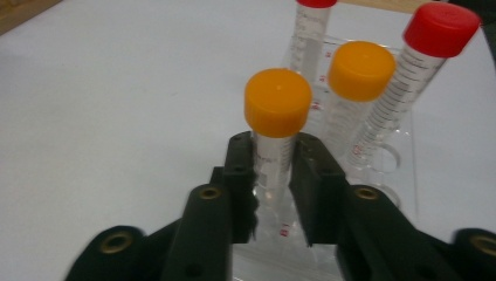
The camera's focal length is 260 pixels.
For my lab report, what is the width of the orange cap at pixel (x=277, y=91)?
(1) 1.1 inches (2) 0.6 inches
2
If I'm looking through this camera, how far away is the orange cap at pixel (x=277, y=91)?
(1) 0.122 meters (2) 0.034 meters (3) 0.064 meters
3
